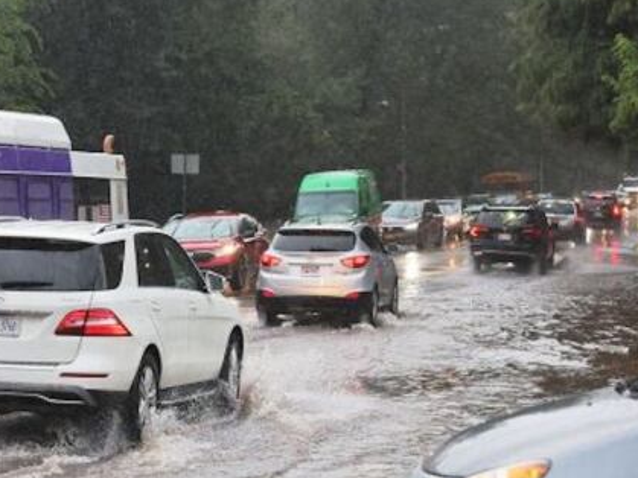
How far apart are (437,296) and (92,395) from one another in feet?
75.3

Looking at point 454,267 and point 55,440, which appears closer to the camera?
point 55,440

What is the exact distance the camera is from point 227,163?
7264 centimetres

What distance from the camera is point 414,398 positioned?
17.8 meters

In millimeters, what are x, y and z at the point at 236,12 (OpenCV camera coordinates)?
(-3303, -9065, 74060)

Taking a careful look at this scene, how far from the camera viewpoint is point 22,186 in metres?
28.5

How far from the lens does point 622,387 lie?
751 centimetres

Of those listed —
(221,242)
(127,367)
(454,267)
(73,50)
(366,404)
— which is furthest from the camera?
(73,50)

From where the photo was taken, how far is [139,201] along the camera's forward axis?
227 ft

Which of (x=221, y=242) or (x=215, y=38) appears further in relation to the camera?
(x=215, y=38)

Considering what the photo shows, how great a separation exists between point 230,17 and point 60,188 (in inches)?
1747

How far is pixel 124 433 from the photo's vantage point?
14079 millimetres

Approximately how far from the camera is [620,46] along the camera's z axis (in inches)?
1136

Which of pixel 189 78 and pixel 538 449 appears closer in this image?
pixel 538 449

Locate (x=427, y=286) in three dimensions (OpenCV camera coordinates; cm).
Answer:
(233, 104, 3998)

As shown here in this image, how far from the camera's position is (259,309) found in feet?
92.8

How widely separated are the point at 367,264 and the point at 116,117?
125 feet

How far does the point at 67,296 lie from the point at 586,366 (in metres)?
8.99

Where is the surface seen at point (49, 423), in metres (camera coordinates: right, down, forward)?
(-2.27, 1.56, 15.41)

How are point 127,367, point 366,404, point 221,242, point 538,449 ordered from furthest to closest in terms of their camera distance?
point 221,242 → point 366,404 → point 127,367 → point 538,449

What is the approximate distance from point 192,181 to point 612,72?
3447 centimetres

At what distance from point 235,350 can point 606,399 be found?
32.8 ft

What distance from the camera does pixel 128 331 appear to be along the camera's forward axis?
1395 centimetres
